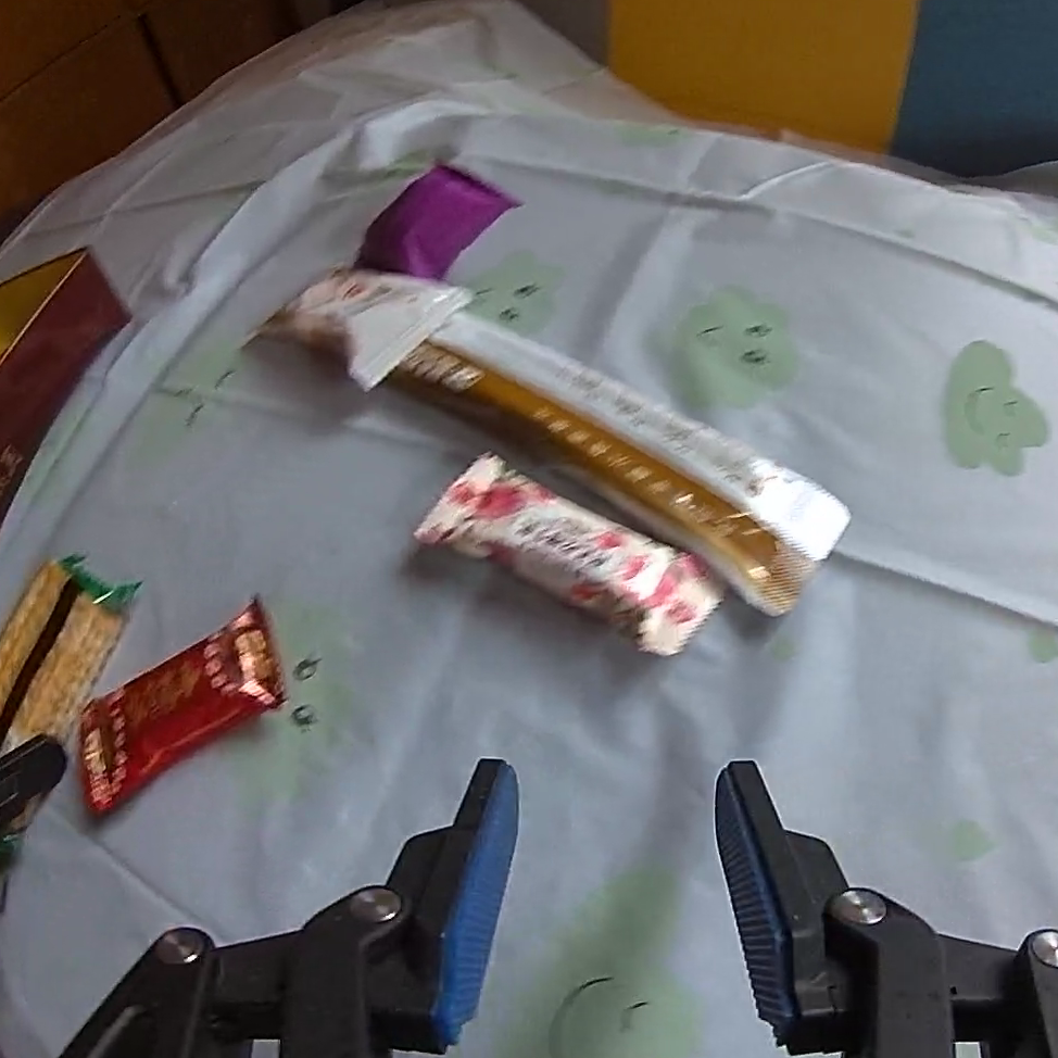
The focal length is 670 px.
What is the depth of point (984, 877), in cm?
14.6
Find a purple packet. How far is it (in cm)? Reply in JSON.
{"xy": [435, 221], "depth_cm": 22.8}
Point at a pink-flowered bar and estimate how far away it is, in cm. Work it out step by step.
Position in the image: (570, 552)
Opposite edges: (443, 493), (707, 617)
Span in the image = √((707 - 443)² + (617 - 493)²) = 292 px
Actual span ≈ 8.3 cm
Depth = focal length × actual span / span in the image = 670 × 8.3 / 292 = 19.0 cm
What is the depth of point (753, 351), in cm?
22.4
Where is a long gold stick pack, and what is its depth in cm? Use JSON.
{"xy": [619, 438], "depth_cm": 19.8}
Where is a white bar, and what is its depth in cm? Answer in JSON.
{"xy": [364, 318], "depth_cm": 21.1}
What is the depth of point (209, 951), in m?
0.062
